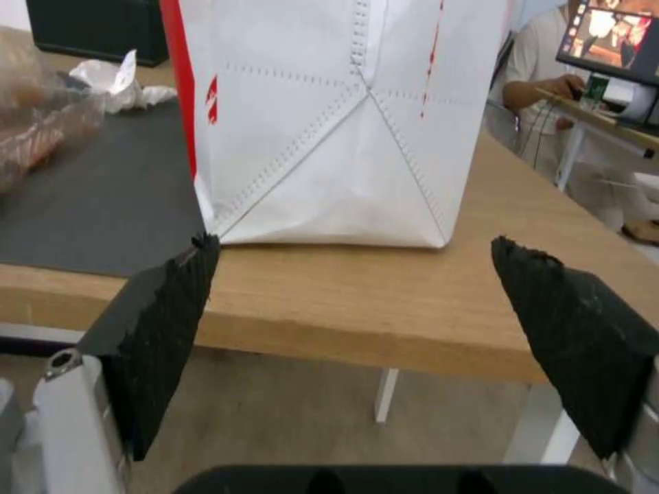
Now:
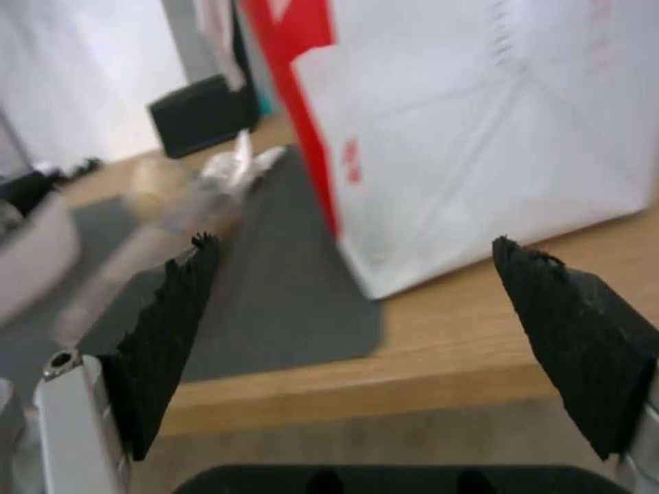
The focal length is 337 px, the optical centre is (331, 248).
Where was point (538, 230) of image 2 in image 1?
[363, 232]
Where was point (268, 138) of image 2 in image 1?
[167, 81]
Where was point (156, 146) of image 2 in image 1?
[28, 29]
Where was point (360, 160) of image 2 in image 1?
[217, 99]
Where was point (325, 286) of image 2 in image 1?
[170, 220]
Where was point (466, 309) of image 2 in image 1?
[289, 276]
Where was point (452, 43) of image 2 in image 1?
[317, 34]
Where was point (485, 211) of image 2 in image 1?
[323, 197]
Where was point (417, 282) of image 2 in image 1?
[255, 241]
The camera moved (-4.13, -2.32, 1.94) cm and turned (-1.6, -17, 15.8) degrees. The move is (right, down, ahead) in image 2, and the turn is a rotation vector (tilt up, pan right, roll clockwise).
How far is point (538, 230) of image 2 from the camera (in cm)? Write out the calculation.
In image 1: (363, 232)
Lens distortion: small
With the camera's turn undone = (363, 232) rotated by (1.6, 17, -15.8) degrees = (461, 198)
Disparity in x = 461 - 538 = -77 px
Pixels from centre = 461 - 331 = 130 px
Depth = (focal length * move right - pixels from centre * move ahead) / disparity = (337 * (-4.13) - 130 * 1.94) / (-77) = (-1391.81 - 252.2) / (-77) = -1644.01 / (-77) = 21.4 cm
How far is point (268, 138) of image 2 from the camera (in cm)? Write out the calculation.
In image 1: (167, 81)
Lens distortion: small, but non-square pixels can throw off triangulation
Depth ~ 65.4 cm
